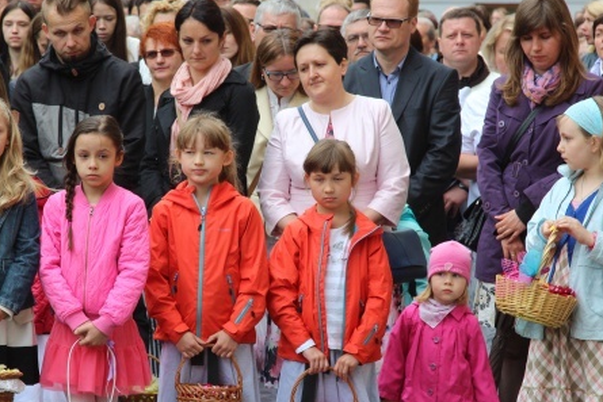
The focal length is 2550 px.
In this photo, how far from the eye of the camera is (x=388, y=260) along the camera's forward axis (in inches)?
483

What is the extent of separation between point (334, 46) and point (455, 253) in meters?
1.41

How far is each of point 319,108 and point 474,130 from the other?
2.98 meters

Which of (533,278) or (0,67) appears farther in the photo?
(0,67)

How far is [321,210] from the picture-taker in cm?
1225

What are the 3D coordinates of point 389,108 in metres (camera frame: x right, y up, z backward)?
(0.45, 0.47, -13.14)

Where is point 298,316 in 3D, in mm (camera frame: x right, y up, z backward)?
(-13, -542, -11985)

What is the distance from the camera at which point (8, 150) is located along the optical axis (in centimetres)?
1232

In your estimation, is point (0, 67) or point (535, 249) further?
point (0, 67)

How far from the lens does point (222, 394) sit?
11.6m

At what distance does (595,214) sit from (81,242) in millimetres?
2417

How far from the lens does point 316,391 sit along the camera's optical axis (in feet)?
39.1

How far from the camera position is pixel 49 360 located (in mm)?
11906

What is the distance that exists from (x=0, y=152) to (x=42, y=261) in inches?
25.6

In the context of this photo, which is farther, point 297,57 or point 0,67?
point 0,67

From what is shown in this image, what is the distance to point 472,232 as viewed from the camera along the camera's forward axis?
14662mm

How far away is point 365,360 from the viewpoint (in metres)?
11.8

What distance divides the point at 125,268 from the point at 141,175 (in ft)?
7.82

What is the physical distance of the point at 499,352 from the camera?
1369 centimetres

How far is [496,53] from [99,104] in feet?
15.2

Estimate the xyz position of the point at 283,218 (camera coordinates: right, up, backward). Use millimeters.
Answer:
(-89, -89, -12875)
